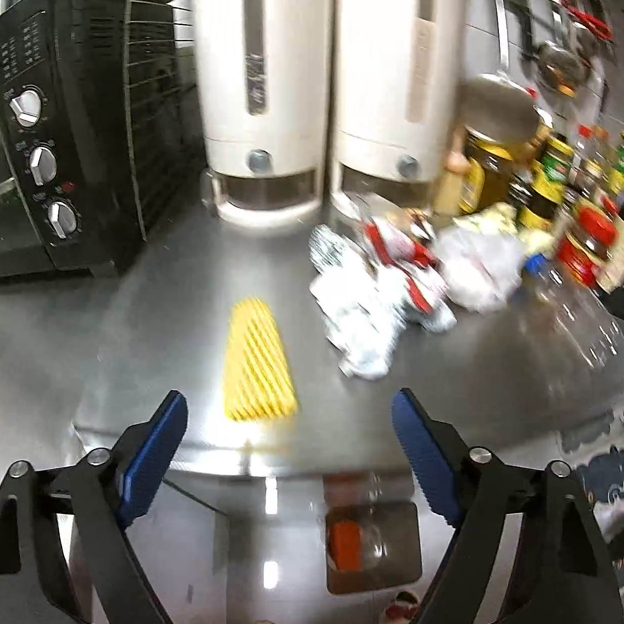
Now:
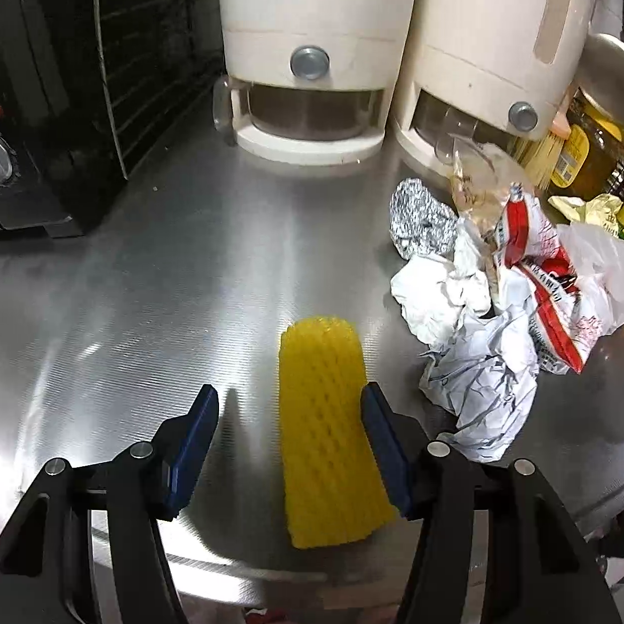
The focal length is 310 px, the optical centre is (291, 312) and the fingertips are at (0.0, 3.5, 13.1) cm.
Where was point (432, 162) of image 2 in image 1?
[351, 212]
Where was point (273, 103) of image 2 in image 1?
[241, 187]
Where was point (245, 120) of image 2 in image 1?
[224, 199]
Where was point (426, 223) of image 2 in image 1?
[332, 251]
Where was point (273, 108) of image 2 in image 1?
[241, 190]
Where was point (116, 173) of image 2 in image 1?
[139, 235]
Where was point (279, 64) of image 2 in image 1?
[239, 163]
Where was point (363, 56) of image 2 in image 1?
[292, 150]
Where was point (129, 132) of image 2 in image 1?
[146, 207]
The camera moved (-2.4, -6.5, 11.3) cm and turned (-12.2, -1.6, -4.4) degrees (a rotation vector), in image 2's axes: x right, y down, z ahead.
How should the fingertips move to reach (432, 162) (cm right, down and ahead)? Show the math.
Match in image 1: (351, 212)
Lens distortion: too large to triangulate
Depth by eye ≈ 24.4 cm
Right of the camera ≈ 13.2 cm
Down from the camera ≈ -14.1 cm
Offset = (right, down, depth) - fingertips = (13.2, -14.1, 24.4) - (0.0, 3.5, 13.1) = (13.2, -17.6, 11.3) cm
Would the fingertips close on that exact spot? no
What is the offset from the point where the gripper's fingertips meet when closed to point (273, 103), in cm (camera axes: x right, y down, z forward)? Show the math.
Match in image 1: (241, 187)
Lens distortion: too large to triangulate
Depth by eye ≈ 21.0 cm
Right of the camera ≈ -1.5 cm
Down from the camera ≈ -16.9 cm
Offset = (right, down, depth) - fingertips = (-1.5, -16.9, 21.0) - (0.0, 3.5, 13.1) = (-1.5, -20.4, 7.9) cm
Would the fingertips close on that exact spot? no
